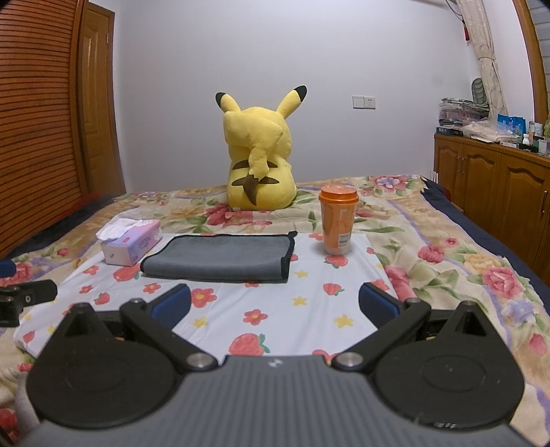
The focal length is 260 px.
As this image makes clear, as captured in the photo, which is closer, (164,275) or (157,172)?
(164,275)

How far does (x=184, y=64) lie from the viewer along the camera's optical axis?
1549 mm

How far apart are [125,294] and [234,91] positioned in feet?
5.381

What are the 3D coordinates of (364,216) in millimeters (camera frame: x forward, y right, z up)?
(758, 272, 29)

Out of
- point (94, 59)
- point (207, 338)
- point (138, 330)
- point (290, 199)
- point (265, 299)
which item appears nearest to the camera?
point (138, 330)

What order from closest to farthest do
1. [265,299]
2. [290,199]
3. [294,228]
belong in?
[265,299]
[294,228]
[290,199]

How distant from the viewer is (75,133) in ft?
2.627

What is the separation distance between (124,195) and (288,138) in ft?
2.687

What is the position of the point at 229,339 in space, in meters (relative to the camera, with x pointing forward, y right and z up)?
(0.322, -0.065, -0.155)

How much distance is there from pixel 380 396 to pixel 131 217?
2.281 feet

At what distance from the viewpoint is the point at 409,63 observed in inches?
56.18

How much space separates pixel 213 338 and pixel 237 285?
0.135 meters

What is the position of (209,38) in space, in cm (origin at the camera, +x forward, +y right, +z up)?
(146.4, -49.4, 139.1)

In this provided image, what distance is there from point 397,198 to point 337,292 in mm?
671

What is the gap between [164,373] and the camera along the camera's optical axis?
0.156ft

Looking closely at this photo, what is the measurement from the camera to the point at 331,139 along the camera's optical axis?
1729 mm

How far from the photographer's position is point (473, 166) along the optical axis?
1.190 meters

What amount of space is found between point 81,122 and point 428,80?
7.292 feet

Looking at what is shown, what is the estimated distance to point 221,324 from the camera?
350mm

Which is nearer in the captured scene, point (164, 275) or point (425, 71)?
point (164, 275)

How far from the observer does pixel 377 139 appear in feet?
5.564

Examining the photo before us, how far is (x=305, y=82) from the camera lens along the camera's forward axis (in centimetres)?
158.2
